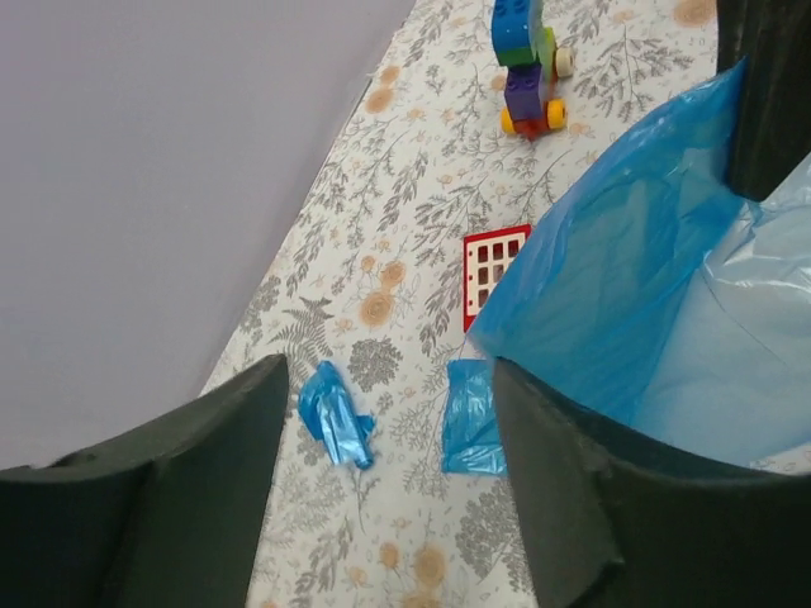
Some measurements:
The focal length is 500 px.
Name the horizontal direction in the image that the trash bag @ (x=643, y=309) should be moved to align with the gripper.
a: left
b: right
a
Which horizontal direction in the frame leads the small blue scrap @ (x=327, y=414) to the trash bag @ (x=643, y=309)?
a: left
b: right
b
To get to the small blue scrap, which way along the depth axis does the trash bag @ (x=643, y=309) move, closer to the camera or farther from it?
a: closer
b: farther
b
